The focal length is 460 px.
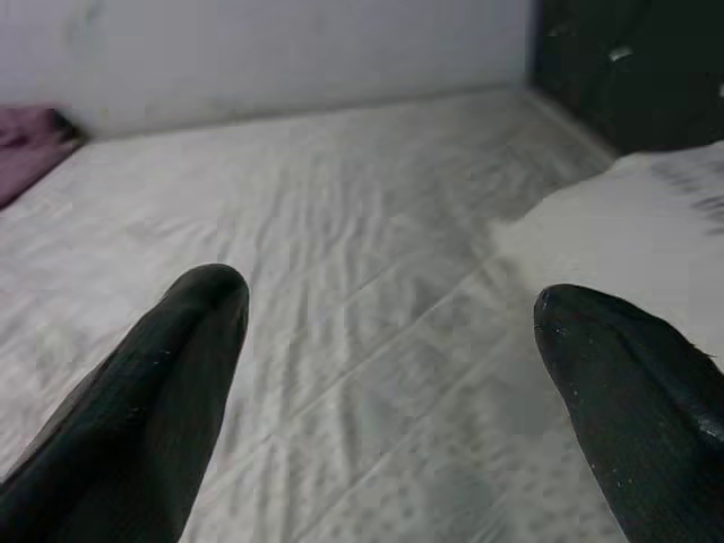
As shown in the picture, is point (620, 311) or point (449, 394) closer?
point (620, 311)

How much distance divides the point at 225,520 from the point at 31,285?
576 millimetres

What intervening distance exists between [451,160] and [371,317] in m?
0.46

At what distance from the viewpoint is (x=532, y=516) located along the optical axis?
1.237 ft

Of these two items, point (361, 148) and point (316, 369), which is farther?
point (361, 148)

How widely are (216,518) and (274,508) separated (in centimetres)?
5.1

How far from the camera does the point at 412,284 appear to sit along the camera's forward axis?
0.63 m

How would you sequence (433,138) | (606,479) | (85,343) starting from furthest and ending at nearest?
(433,138), (85,343), (606,479)

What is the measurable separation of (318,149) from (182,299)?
999 mm

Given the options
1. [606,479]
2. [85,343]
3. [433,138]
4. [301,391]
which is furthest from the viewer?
[433,138]

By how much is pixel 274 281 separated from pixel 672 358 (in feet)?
2.05

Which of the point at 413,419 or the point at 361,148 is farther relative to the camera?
the point at 361,148

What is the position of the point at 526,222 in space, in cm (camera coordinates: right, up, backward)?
(20.3, 6.2, -57.6)

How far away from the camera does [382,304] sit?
0.60 metres

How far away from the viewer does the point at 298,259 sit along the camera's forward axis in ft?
2.31

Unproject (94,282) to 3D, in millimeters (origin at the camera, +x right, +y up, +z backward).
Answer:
(-426, -16, -722)

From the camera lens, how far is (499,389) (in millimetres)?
479

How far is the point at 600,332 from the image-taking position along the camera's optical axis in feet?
0.26

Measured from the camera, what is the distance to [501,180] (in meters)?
0.82

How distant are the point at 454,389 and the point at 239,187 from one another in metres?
0.64

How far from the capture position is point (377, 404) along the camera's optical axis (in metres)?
0.48

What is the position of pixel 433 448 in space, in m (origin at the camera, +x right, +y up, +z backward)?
(0.065, -0.167, -0.433)

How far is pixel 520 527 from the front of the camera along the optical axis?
0.37 meters
